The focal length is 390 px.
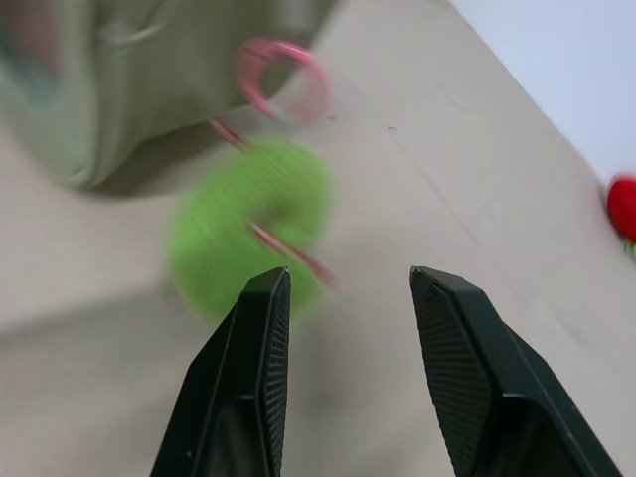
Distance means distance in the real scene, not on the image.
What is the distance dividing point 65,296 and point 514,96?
0.534m

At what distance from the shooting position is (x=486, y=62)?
1.639 ft

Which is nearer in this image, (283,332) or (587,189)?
(283,332)

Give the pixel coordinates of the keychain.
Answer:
(247, 225)

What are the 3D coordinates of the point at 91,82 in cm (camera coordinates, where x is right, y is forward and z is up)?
(-5.7, 9.9, 4.0)

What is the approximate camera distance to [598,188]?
1.594 feet

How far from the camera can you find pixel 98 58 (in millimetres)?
94

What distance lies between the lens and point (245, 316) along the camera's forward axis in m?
0.072

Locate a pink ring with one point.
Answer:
(281, 74)

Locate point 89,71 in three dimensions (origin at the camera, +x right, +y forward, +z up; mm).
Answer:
(-56, 97, 42)

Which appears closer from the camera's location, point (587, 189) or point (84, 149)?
point (84, 149)

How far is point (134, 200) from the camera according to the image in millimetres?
136

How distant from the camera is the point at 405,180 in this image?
9.48 inches

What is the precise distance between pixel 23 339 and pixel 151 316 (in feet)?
0.106

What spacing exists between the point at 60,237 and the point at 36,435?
5.6cm

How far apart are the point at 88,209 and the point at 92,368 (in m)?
0.052

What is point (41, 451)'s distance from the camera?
3.65 inches

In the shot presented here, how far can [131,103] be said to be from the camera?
0.110 m

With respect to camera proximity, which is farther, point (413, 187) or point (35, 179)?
point (413, 187)
